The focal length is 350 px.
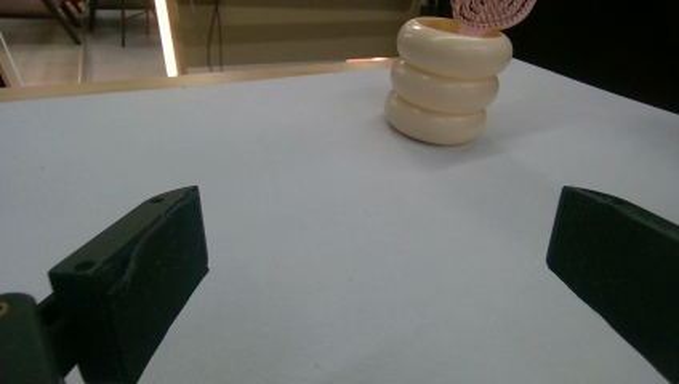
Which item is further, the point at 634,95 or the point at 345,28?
the point at 345,28

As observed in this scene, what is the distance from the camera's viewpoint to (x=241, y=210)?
0.233 metres

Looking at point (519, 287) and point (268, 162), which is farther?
point (268, 162)

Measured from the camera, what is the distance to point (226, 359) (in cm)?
15.3

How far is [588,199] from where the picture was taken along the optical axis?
0.079 metres

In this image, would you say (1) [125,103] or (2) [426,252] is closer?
(2) [426,252]

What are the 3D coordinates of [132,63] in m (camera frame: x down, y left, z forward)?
(-0.905, 1.452, 2.412)

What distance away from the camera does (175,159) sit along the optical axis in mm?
273

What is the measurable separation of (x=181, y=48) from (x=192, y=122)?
1298 mm

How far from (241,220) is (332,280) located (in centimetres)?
7.5

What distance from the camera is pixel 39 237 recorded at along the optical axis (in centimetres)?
19.5

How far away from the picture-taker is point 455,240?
0.231 meters

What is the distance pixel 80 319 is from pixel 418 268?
0.582 ft

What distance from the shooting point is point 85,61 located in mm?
2353

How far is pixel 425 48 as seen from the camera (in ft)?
0.963

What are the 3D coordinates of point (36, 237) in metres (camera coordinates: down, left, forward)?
(0.026, 0.172, 0.195)

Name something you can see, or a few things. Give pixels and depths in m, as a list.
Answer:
- cup (449,76): 0.297 m
